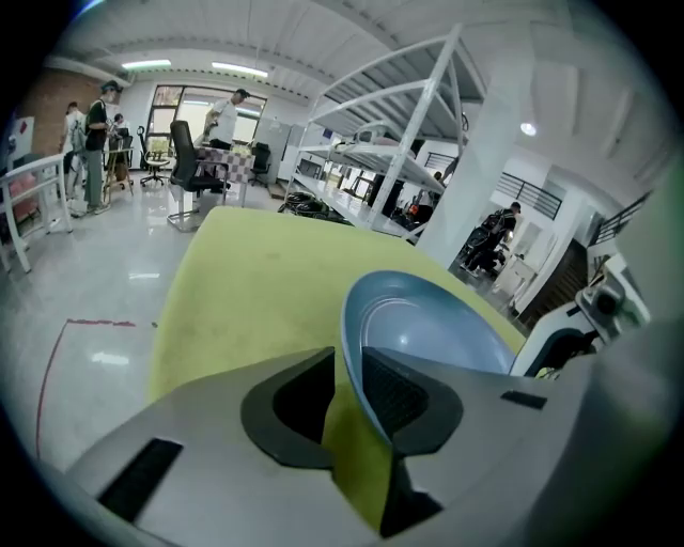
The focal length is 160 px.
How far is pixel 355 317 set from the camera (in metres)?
0.152

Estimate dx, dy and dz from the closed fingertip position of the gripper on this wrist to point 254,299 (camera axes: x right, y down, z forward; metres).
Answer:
(-0.095, -0.026, 0.033)

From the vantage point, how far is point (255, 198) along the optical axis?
8.985 feet

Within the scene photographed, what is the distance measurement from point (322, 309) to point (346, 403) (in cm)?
9.4

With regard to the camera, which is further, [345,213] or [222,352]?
[345,213]

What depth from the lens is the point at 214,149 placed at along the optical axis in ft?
3.785

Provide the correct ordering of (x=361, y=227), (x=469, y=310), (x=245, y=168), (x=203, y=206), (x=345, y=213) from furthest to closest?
(x=203, y=206) > (x=245, y=168) > (x=345, y=213) > (x=361, y=227) > (x=469, y=310)

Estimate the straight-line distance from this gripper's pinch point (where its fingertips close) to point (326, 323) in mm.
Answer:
54

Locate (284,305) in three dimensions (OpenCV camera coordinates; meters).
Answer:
(-0.060, 0.034, 0.154)

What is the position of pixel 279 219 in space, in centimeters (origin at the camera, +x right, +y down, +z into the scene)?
(-14.1, -11.1, 32.4)

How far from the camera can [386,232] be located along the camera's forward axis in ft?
3.284

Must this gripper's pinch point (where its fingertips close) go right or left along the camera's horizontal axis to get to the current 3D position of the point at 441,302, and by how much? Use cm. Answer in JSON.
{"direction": "right", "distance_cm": 13.8}

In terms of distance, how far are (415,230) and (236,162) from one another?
1908 mm

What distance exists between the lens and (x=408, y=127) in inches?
23.14

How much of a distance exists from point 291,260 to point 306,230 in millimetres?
128

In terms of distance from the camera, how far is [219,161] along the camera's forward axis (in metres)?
1.259

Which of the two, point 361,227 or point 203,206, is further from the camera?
point 203,206

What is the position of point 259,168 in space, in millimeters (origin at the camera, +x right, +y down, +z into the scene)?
(-2331, -2795, 3637)

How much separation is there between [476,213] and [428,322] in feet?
3.508

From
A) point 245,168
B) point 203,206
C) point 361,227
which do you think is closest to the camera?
point 361,227

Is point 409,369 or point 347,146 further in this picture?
point 347,146

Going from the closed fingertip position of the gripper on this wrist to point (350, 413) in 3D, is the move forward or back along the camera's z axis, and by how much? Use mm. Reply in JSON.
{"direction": "back", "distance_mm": 19}

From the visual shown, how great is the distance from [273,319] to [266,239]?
0.155m

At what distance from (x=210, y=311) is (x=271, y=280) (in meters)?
0.075

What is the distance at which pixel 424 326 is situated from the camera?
19.6 cm

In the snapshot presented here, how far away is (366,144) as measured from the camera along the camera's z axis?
0.851m

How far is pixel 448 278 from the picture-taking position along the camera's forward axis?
0.432 m
